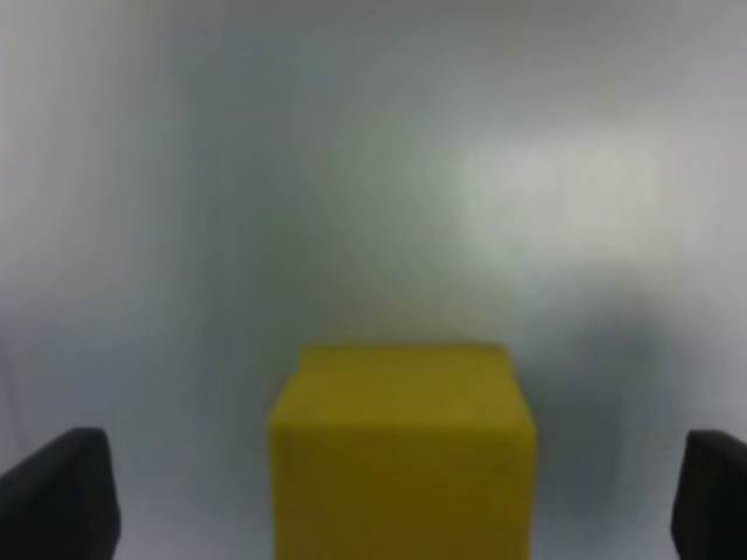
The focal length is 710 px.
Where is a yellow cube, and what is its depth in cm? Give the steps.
Position in the image: (403, 448)
Endpoints: (271, 452), (535, 452)
Size in the image = 535 - 271 = 264 px
True size ≈ 4.3 cm
Distance from the camera = focal length * true size / size in the image = 710 * 4.3 / 264 = 11.6 cm
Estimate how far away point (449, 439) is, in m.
0.115
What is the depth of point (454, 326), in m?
0.144
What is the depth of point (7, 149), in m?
0.139
